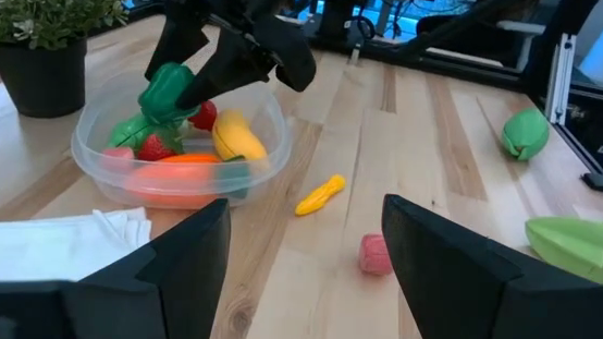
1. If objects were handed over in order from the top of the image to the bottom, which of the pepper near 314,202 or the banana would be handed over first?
the banana
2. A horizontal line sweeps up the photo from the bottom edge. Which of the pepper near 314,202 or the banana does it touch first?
the pepper
